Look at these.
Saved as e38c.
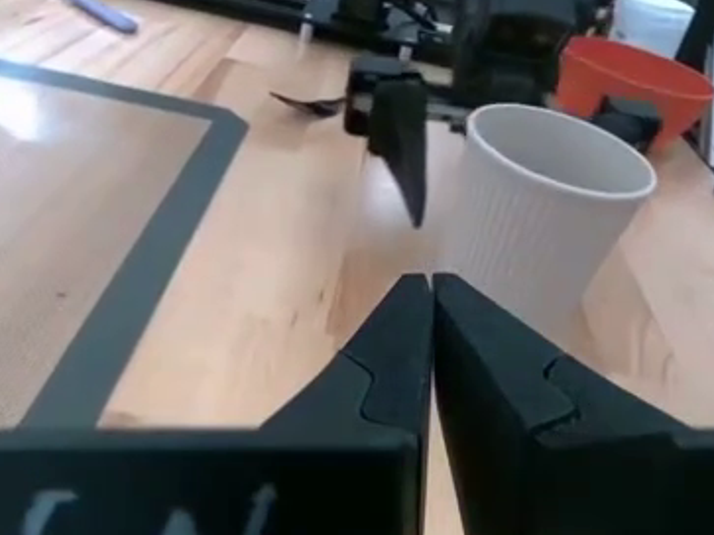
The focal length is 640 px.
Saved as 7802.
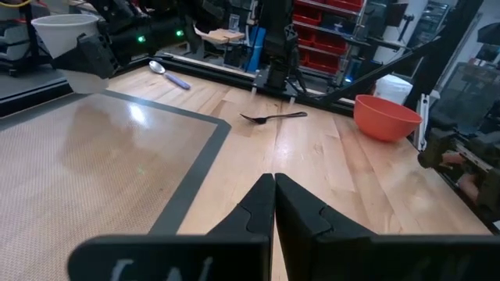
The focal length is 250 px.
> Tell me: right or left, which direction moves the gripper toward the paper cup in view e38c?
right
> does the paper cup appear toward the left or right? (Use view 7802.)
left
